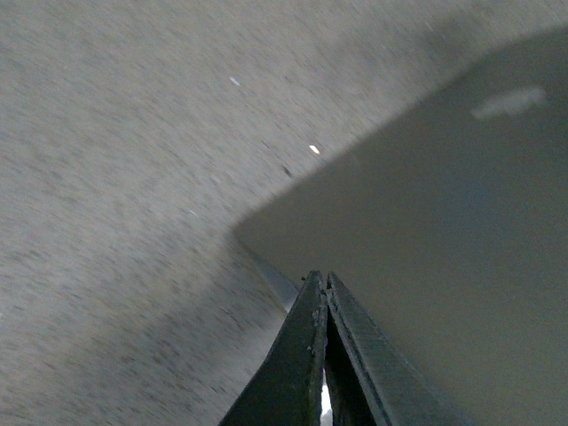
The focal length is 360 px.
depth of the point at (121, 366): 215mm.
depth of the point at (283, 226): 249mm.
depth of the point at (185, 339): 223mm.
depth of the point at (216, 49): 301mm.
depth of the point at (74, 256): 234mm.
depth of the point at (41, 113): 269mm.
